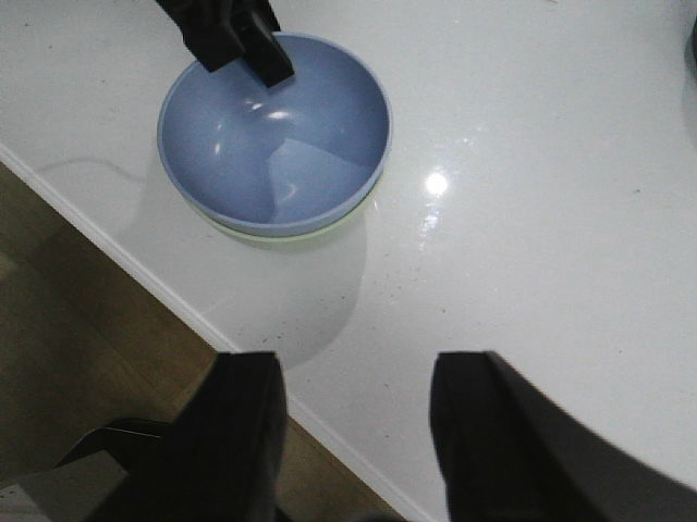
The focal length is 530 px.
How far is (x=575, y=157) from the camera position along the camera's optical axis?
0.399 m

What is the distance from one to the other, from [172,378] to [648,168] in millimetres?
983

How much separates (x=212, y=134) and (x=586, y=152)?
271 mm

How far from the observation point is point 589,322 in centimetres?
34.4

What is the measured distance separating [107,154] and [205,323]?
157 millimetres

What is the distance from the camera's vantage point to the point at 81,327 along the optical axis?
3.829 feet

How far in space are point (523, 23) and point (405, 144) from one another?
0.163 m

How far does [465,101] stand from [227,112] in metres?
0.186

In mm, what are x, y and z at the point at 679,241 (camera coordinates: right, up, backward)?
(227, 4, -368)

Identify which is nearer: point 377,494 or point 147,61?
point 377,494

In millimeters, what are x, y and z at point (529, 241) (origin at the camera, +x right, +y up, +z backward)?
(127, 4, -369)

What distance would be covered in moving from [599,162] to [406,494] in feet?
0.883

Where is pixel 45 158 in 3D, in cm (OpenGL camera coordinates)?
(-22.2, 6.7, -40.1)

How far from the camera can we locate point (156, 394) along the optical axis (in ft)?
3.622

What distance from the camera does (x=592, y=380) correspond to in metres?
0.328

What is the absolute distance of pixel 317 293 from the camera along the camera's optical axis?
1.161 ft

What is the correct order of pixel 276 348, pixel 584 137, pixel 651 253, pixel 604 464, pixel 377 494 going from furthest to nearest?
pixel 584 137, pixel 651 253, pixel 276 348, pixel 377 494, pixel 604 464

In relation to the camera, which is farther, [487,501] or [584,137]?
[584,137]

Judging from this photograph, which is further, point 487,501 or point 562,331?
point 562,331

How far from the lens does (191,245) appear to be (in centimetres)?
37.0

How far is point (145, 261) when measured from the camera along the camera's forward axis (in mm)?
365

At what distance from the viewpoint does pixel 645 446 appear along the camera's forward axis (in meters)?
0.312

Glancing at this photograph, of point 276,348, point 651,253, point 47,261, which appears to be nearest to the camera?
point 276,348
